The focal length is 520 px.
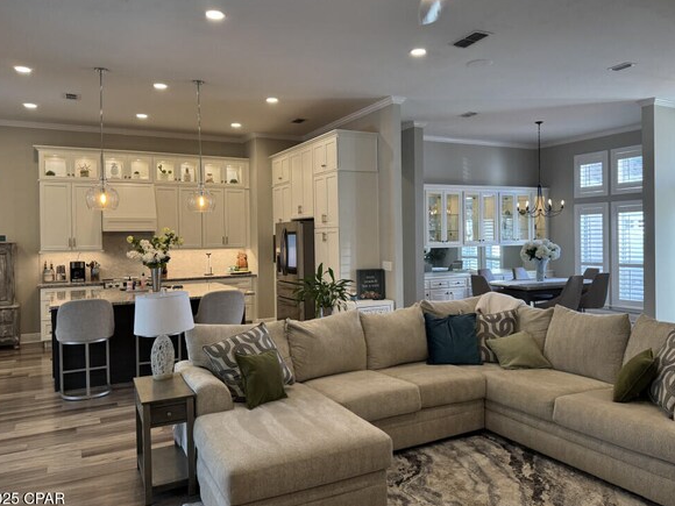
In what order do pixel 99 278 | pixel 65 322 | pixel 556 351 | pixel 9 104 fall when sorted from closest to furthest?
1. pixel 556 351
2. pixel 65 322
3. pixel 9 104
4. pixel 99 278

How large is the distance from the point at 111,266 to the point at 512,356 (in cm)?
635

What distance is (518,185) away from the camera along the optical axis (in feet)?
33.8

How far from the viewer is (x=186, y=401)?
3.06 metres

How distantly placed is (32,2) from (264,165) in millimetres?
5000

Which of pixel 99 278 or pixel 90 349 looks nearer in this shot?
pixel 90 349

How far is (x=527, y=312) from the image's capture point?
176 inches

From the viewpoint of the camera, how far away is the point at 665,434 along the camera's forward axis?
279cm

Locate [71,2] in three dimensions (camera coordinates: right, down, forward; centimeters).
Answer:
(-188, -177, 366)

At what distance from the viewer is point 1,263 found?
723 cm

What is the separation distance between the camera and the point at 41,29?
416cm

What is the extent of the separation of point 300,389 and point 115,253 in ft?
18.4

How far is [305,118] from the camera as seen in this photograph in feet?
24.4

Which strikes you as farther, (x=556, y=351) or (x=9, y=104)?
(x=9, y=104)

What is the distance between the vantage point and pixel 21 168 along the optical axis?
763 centimetres

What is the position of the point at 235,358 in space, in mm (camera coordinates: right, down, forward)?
(-667, 694, 3419)

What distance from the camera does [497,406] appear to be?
3.89m

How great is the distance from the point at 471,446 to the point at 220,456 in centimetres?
201

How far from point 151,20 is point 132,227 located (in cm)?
449

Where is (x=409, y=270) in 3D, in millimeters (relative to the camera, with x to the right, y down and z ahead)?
(1138, 276, 8230)

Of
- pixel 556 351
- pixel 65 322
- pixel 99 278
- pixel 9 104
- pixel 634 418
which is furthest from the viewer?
pixel 99 278

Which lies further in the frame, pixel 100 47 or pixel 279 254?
pixel 279 254

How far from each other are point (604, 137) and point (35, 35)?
878 cm
